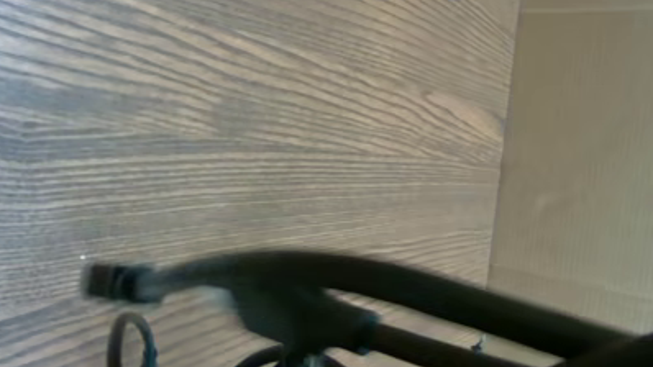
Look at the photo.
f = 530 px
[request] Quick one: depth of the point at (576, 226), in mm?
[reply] Around 709 mm.
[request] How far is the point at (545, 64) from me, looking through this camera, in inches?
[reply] Close to 29.0 in.
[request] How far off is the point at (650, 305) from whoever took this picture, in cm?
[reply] I'd estimate 65.0 cm.
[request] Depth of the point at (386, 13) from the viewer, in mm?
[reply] Somewhere near 494 mm.
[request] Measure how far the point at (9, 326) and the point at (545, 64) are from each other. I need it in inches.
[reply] About 27.5 in apart.
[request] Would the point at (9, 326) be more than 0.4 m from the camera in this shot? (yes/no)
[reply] No.
